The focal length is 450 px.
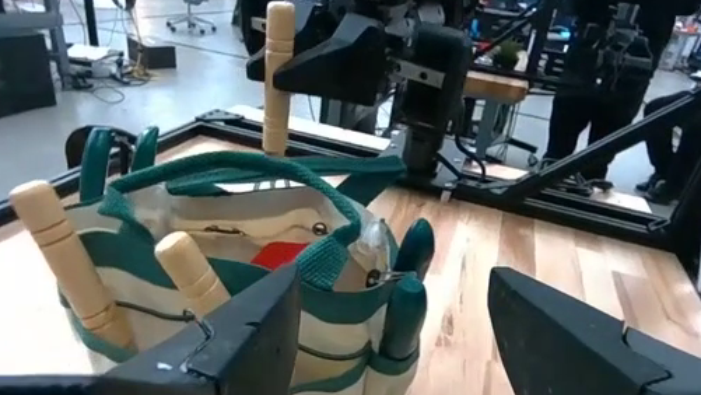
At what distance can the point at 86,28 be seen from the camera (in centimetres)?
440.2

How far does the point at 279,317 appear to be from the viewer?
0.279 feet

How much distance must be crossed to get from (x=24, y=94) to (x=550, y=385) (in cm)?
395.1

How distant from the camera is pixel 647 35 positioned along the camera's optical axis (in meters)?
1.525

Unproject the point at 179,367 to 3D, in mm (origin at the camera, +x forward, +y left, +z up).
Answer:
(60, 23, -23)

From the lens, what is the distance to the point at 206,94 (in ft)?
13.540

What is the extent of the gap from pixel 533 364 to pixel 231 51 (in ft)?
18.951

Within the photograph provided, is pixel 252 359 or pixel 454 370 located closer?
pixel 252 359

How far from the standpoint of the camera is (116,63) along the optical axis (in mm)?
4320

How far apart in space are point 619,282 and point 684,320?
73 mm

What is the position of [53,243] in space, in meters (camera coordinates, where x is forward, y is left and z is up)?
(0.191, 0.126, -0.019)

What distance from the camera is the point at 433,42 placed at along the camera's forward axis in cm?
29.5

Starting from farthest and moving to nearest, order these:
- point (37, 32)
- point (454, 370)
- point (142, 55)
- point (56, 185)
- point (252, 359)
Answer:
point (142, 55) → point (37, 32) → point (56, 185) → point (454, 370) → point (252, 359)

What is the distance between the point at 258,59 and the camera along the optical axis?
0.285m

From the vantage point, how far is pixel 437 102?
1.031ft

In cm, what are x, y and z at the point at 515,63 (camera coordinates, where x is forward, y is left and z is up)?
(174.1, -63.1, 51.0)

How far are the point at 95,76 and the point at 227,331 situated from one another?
4.767 meters

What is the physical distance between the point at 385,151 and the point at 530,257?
0.290 metres

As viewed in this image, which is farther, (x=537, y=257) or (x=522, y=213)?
(x=522, y=213)

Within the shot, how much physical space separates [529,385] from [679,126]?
0.604 meters

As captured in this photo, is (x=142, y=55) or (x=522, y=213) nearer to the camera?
(x=522, y=213)

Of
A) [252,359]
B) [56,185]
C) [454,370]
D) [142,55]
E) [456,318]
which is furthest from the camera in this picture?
[142,55]

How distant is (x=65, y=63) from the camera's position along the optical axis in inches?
146.54
